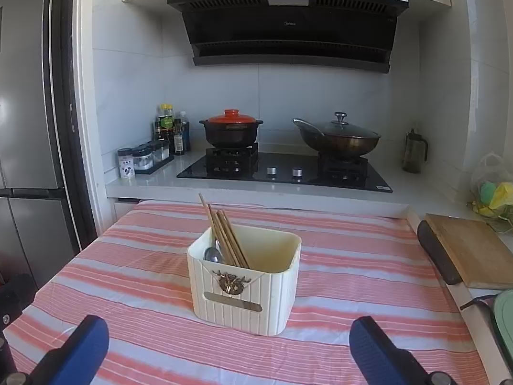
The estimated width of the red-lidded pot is 0.202 m.
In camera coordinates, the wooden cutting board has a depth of 0.549 m.
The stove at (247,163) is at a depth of 1.091 m.
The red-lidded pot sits 1.050 m from the camera.
